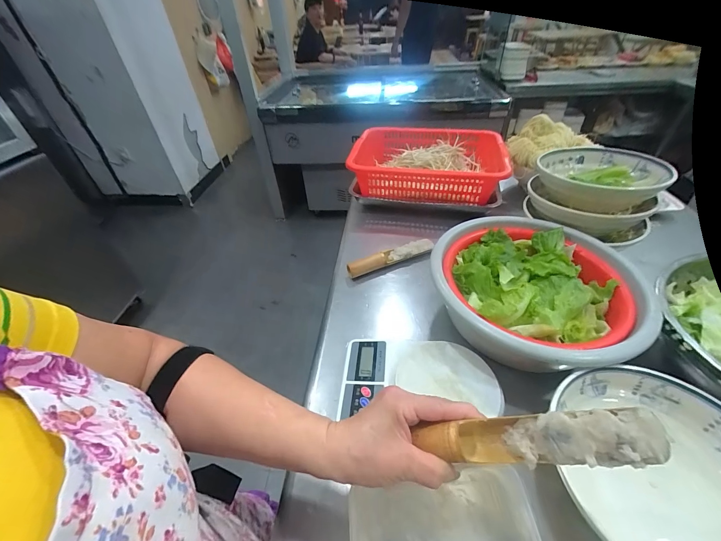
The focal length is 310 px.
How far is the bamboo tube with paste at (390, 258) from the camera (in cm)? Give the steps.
Endpoints: (347, 272), (432, 241)
Real span ≈ 19.3 cm
Apparent span = √((432 − 347)² + (272 − 241)²) = 90 px
Depth = focal length × real span ÷ apparent span = 310 × 19.3 ÷ 90 = 66.5 cm
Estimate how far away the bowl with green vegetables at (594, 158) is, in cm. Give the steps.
Endpoints: (536, 164), (676, 180)
Real span ≈ 28.8 cm
Apparent span = √((676 − 536)² + (180 − 164)²) = 141 px
Depth = focal length × real span ÷ apparent span = 310 × 28.8 ÷ 141 = 63.3 cm
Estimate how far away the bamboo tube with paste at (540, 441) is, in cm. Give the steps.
Endpoints: (412, 436), (669, 438)
Real span ≈ 19.3 cm
Apparent span = √((669 − 412)² + (438 − 436)²) = 257 px
Depth = focal length × real span ÷ apparent span = 310 × 19.3 ÷ 257 = 23.3 cm
